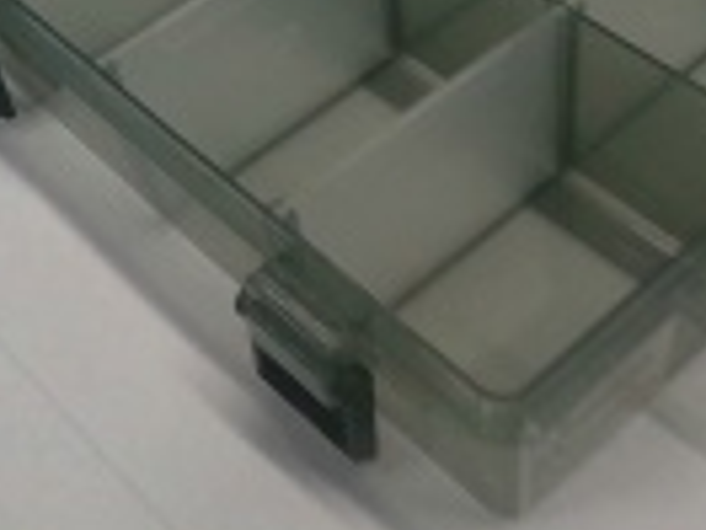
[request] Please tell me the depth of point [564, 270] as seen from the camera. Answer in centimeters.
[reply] Approximately 21.5 centimeters.
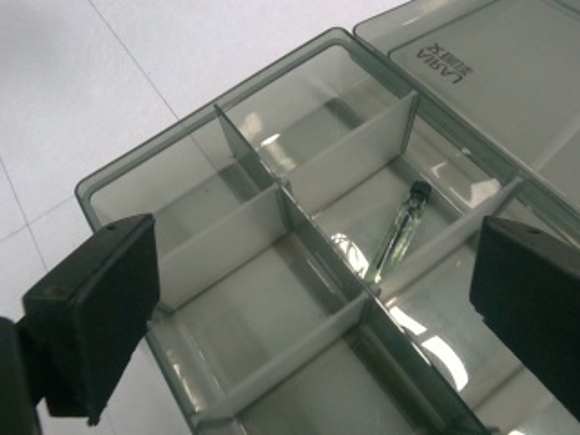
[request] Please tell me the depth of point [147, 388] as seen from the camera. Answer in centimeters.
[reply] Approximately 15.3 centimeters.
